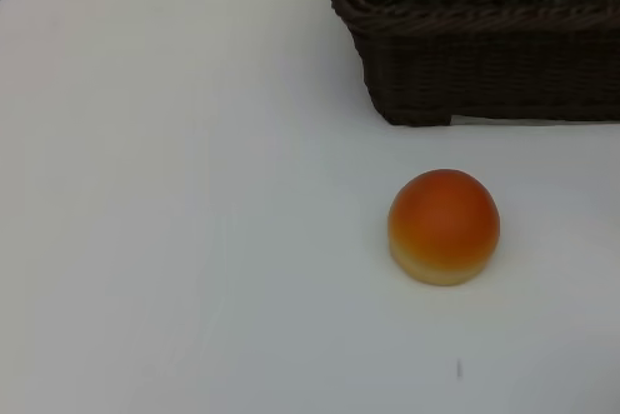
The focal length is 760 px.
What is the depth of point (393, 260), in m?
0.464
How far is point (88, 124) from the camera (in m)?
0.527
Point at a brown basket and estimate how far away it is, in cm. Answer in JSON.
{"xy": [545, 76], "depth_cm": 48.3}
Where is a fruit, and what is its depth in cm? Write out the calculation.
Position in the image: (444, 227)
Edges: (443, 169), (443, 285)
Size in the image = 285 - 169 = 116 px
Physical size: about 6.8 cm
Depth = focal length * physical size / size in the image = 760 * 6.8 / 116 = 44.6 cm
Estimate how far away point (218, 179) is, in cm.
50.0
